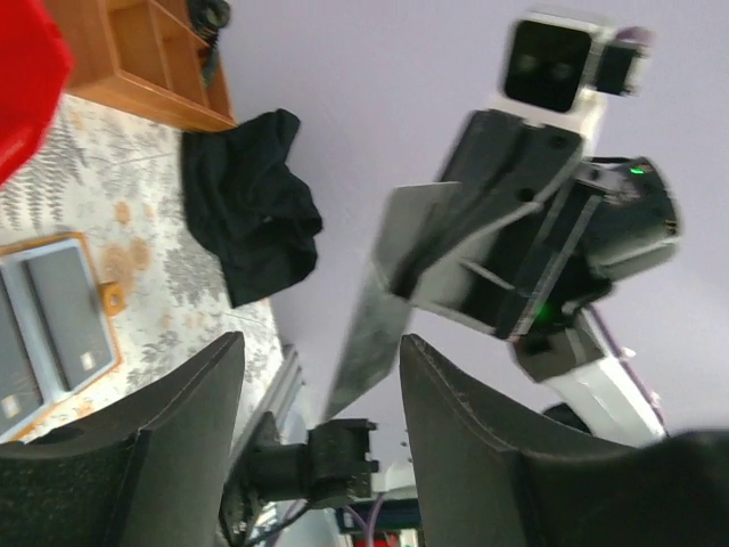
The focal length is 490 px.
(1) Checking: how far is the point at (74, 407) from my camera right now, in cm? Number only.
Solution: 31.0
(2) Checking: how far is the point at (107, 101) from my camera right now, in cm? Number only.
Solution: 40.1
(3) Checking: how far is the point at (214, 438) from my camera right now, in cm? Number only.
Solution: 10.9
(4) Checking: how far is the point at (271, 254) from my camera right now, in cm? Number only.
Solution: 66.4
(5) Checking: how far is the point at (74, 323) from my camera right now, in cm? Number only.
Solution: 30.6
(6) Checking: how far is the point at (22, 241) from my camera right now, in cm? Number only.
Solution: 29.0
